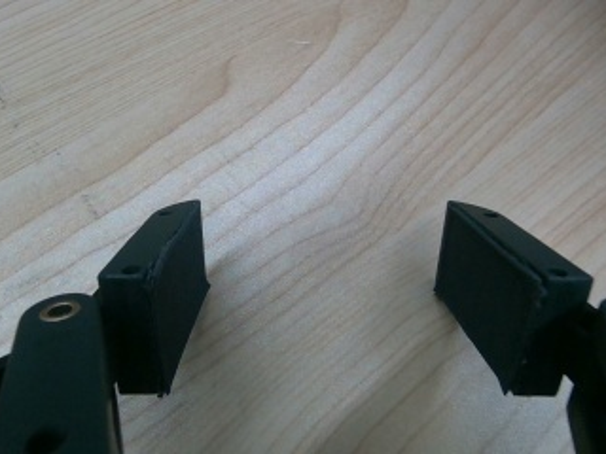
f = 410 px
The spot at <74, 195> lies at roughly 0.118 meters from the camera.
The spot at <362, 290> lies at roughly 0.109 meters from the camera.
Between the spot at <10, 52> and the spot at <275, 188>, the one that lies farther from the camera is the spot at <10, 52>.
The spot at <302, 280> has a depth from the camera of 0.109 meters.
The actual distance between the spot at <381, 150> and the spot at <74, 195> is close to 0.094 meters.
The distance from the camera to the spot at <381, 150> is 0.129 meters.
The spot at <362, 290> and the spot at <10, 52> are 0.151 meters apart.
